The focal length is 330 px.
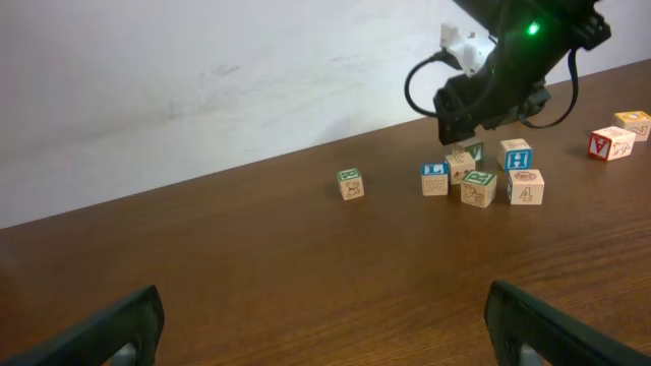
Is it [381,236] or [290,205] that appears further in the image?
[290,205]

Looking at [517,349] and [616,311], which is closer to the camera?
[517,349]

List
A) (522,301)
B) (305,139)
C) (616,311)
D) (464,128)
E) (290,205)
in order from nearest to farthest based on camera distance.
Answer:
1. (522,301)
2. (616,311)
3. (464,128)
4. (290,205)
5. (305,139)

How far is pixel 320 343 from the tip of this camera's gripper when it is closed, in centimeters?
20.4

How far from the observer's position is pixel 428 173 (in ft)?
1.353

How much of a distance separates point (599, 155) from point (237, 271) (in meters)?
0.469

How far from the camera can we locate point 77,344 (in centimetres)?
6.3

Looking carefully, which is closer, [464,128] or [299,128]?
[464,128]

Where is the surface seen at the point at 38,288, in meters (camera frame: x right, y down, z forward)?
(-0.374, 0.135, 0.424)

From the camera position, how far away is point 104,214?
1.876ft

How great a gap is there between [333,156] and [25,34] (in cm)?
48.8

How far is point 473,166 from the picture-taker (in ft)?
1.353

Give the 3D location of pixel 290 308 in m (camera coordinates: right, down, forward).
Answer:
(-0.034, 0.118, 0.312)

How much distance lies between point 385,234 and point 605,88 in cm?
54.4

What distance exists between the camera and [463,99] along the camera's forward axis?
370mm

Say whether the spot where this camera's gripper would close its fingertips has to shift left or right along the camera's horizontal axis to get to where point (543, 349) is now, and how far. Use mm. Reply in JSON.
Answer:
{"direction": "right", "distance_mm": 47}

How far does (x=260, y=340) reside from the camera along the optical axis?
288mm

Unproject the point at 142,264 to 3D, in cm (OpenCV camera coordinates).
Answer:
(-23.5, 10.3, 42.0)

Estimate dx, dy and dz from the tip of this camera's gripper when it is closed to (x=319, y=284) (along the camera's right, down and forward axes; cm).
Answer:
(-0.6, 6.7, 23.6)

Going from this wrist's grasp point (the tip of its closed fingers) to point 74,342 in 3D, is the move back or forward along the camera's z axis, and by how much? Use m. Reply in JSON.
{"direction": "back", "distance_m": 0.032}

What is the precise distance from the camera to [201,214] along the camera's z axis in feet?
1.645

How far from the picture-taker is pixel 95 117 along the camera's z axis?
538 mm

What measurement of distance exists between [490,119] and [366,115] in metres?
0.288

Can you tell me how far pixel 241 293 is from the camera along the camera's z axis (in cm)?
34.3

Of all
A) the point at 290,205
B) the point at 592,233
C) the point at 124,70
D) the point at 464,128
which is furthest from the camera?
the point at 124,70

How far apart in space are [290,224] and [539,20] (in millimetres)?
335

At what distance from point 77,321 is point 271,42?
45.9 centimetres
